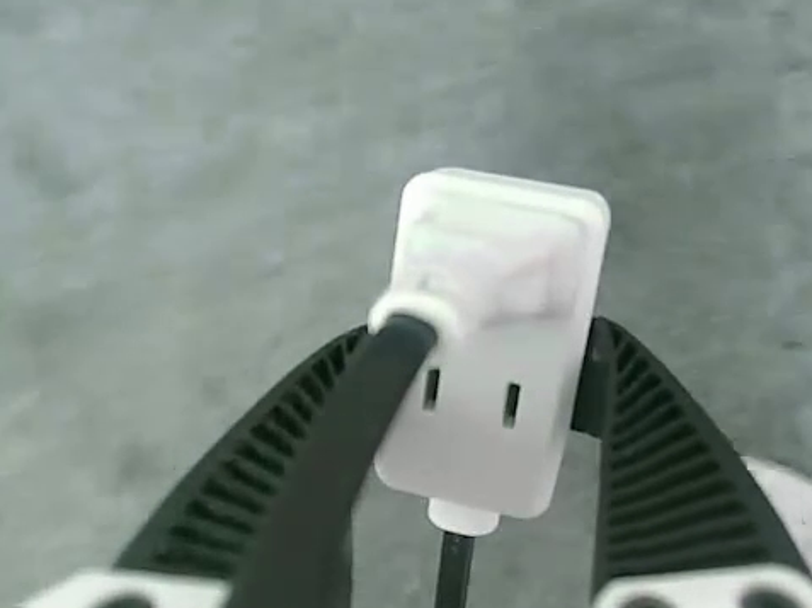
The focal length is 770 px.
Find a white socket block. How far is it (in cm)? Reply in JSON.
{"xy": [499, 263], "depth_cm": 11.8}
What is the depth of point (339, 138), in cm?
20.1
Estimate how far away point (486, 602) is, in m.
0.201
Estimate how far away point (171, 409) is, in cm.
19.5
